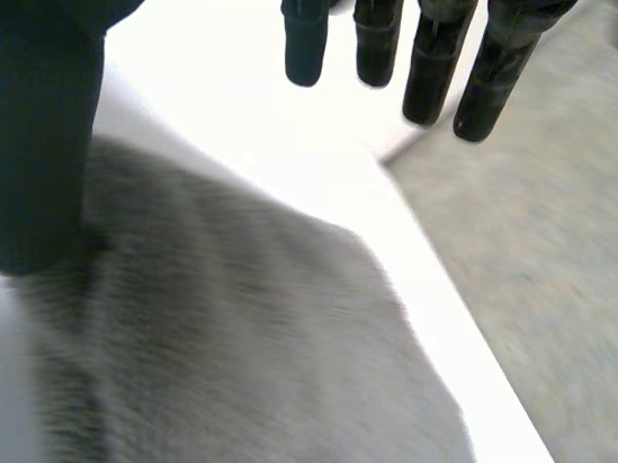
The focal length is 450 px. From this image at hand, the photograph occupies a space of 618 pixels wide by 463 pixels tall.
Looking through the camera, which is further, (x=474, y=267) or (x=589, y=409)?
(x=474, y=267)

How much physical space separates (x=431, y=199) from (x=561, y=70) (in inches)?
11.66

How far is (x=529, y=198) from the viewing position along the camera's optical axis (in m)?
0.711

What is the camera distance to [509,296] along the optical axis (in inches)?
26.60

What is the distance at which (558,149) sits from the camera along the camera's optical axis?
71.0cm

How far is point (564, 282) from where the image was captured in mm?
634

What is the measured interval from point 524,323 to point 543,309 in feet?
0.109

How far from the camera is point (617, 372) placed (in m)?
0.560

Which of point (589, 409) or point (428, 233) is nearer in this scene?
point (589, 409)

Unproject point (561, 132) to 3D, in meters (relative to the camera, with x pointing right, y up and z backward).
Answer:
(0.399, 0.157, -0.717)

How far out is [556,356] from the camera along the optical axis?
23.91 inches

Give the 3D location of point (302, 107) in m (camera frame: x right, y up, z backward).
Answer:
(-0.011, 0.193, -0.697)

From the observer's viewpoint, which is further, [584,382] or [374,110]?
[374,110]

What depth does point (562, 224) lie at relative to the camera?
26.17 inches

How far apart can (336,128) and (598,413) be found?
0.560 metres

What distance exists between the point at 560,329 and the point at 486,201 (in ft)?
0.776

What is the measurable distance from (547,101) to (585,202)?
19.7 cm

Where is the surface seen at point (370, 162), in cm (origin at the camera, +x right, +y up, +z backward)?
(11.3, 12.6, -82.6)

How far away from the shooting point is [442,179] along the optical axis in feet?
2.722

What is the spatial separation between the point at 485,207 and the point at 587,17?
0.361 m

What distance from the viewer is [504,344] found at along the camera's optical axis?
656 millimetres
